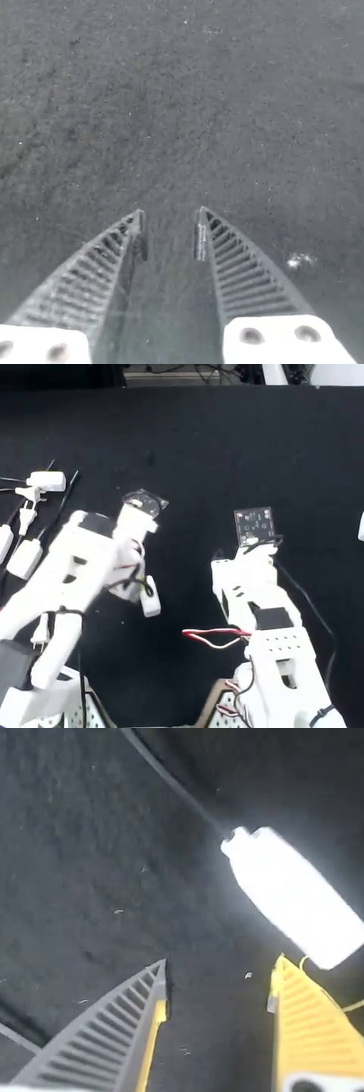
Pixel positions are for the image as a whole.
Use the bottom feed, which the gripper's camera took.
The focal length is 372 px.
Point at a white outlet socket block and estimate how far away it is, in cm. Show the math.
Pixel: (294, 896)
Edge pixels: (267, 918), (316, 869)
Span in pixels = sqrt((316 - 267)^2 + (918 - 869)^2) = 69 px
Physical span ≈ 2.8 cm
Depth = focal length * physical span / span in pixels = 372 * 2.8 / 69 = 15.1 cm
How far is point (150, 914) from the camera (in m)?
0.156
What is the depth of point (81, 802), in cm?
13.5
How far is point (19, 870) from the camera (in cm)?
14.6
